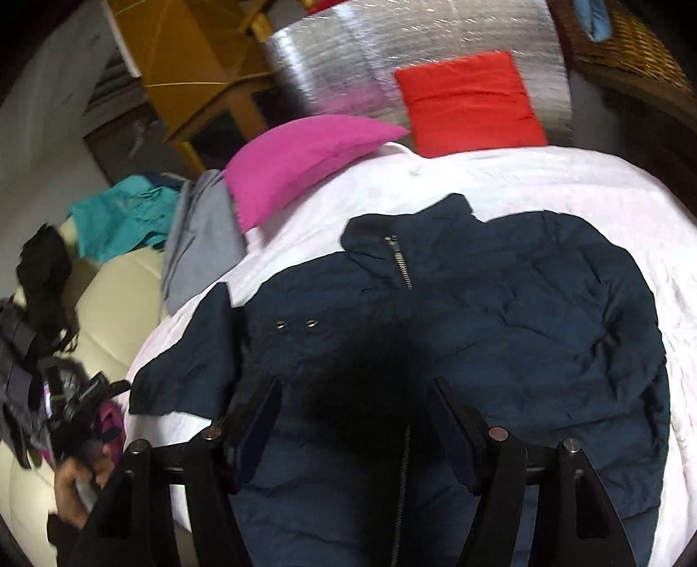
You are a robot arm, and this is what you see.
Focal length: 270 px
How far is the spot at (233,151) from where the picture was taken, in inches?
Close to 33.4 inches.
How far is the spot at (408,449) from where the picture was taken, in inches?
Close to 6.4 inches.
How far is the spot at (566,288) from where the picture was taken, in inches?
Close to 6.4 inches.
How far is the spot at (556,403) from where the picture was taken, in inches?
Close to 5.3 inches.
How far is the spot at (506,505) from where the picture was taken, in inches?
Close to 1.5 inches.
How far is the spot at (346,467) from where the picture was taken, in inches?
Close to 6.6 inches.
